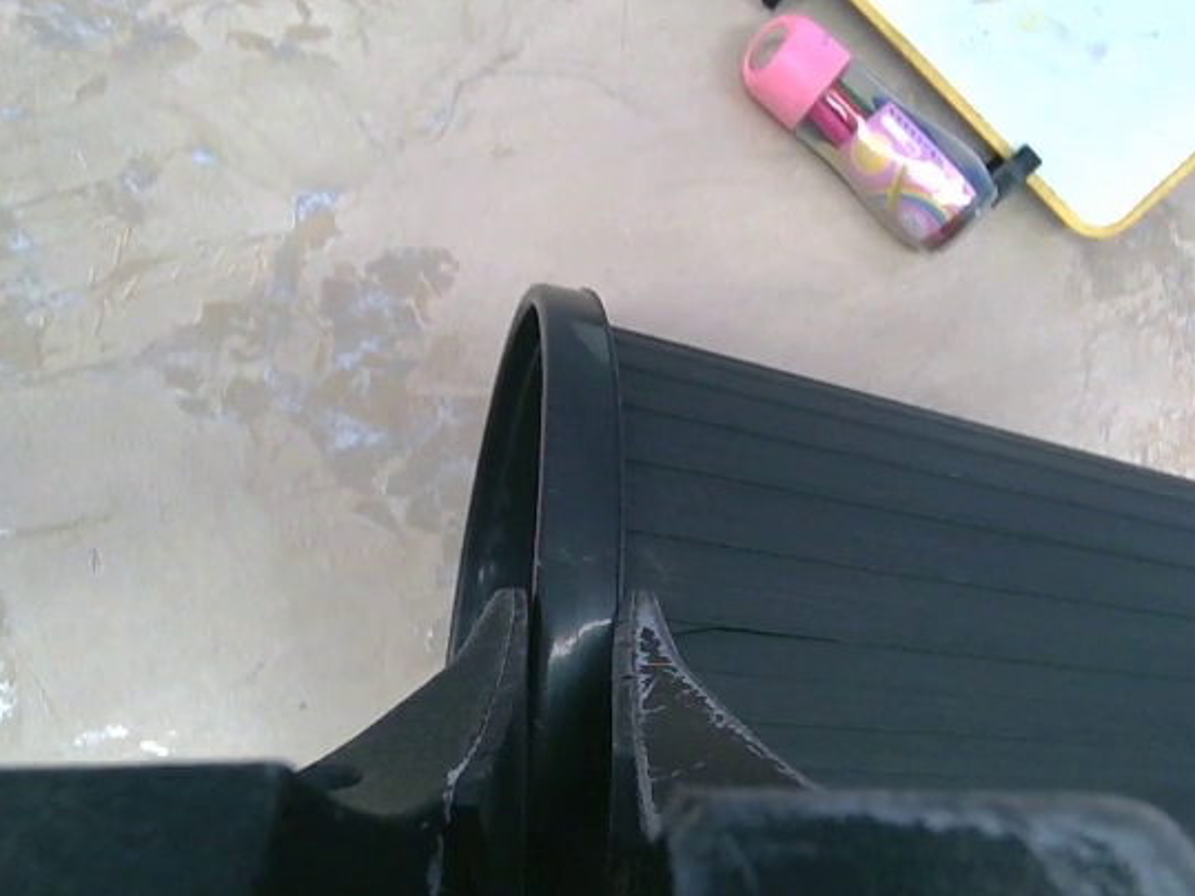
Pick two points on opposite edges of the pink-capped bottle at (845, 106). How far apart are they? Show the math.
True size ≈ 13.1 cm
Endpoints: (766, 28), (965, 223)
Apparent size = √((965 − 766)² + (223 − 28)²) = 279 px
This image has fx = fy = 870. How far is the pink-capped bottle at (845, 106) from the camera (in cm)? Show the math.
Distance from the camera = focal length × true size ÷ apparent size = 870 × 13.1 ÷ 279 = 40.8 cm
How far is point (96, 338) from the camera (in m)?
0.333
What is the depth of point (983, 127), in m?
0.428
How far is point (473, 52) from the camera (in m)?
0.393
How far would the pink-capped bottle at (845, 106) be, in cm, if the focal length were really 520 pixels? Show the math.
Distance from the camera = focal length × true size ÷ apparent size = 520 × 13.1 ÷ 279 = 24.4 cm
